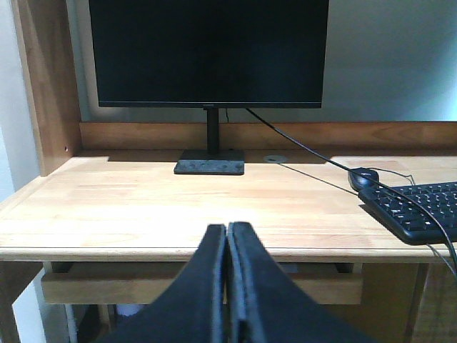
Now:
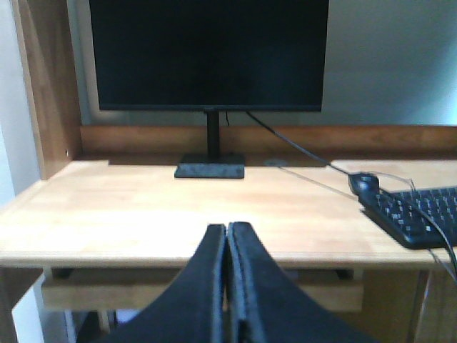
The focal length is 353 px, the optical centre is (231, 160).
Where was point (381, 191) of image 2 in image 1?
[381, 187]
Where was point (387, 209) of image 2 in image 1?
[387, 205]
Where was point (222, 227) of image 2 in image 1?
on the gripper
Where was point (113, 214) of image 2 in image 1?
[113, 209]
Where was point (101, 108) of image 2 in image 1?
[100, 105]
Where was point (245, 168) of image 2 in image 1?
[245, 165]
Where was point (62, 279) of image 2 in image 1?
[62, 272]
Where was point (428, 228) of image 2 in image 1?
[427, 223]
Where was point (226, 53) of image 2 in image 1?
[226, 49]
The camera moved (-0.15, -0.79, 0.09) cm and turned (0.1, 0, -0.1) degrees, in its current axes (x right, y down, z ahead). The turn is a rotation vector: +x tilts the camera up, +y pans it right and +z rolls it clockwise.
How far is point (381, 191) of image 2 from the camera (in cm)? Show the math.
Match in image 1: (381, 187)
Lens distortion: small
With the camera's turn undone = (381, 187) rotated by (-0.1, 0, 0.1) degrees = (381, 188)
Disparity in y = 188 - 191 = -3 px, too small to triangulate
Estimated depth ≈ 73.1 cm
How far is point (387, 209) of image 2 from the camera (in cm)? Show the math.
Match in image 1: (387, 205)
Lens distortion: small
With the camera's turn undone = (387, 205) rotated by (-0.1, 0, 0.1) degrees = (387, 206)
Disparity in y = 206 - 209 = -3 px, too small to triangulate
Estimated depth ≈ 64.7 cm
